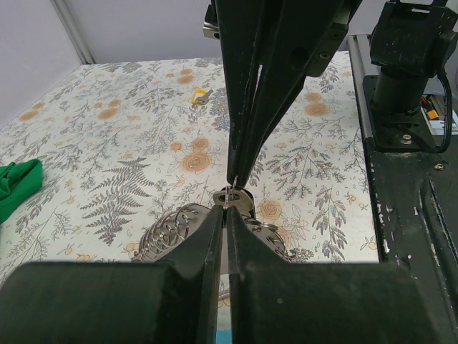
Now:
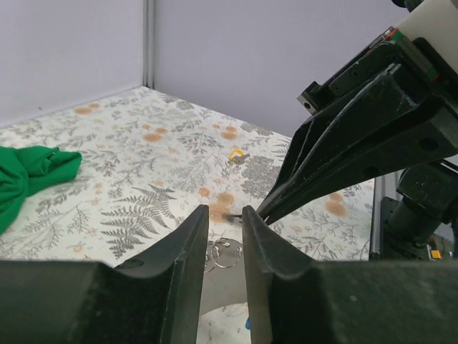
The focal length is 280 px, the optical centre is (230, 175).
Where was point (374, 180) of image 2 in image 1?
[350, 62]
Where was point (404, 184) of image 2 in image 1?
[375, 52]
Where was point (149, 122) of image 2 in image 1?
[100, 99]
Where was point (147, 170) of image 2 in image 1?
[112, 149]
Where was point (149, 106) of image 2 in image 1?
[95, 83]
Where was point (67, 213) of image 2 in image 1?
[47, 222]
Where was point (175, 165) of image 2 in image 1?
[139, 131]
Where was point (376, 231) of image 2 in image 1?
[364, 115]
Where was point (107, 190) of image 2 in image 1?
[79, 184]
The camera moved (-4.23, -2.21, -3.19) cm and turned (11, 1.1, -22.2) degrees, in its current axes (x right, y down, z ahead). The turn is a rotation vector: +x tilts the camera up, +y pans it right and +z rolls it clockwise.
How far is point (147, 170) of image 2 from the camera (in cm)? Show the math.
Same point in image 1: (112, 149)
Lens distortion: small
With the camera's turn undone = (112, 149) rotated by (-11, -1.1, 22.2) degrees = (116, 158)
Shift in x = 116 - 147 = -31 px
Pixels from centre = 116 - 230 = -114 px
Depth = (focal length * move right - pixels from centre * move ahead) / shift = (280 * (-4.23) - (-114) * (-3.19)) / (-31) = (-1184.4 - 363.66) / (-31) = -1548.06 / (-31) = 49.9 cm
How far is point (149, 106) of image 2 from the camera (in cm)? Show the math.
Same point in image 1: (95, 83)
Lens distortion: small
With the camera's turn undone = (95, 83) rotated by (-11, -1.1, 22.2) degrees = (129, 96)
Shift in x = 129 - 149 = -20 px
Pixels from centre = 129 - 230 = -101 px
Depth = (focal length * move right - pixels from centre * move ahead) / shift = (280 * (-4.23) - (-101) * (-3.19)) / (-20) = (-1184.4 - 322.19) / (-20) = -1506.59 / (-20) = 75.3 cm
